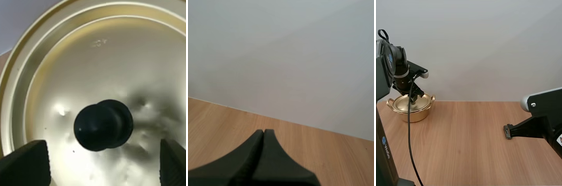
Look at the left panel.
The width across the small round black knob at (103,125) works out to 3.4 centimetres.
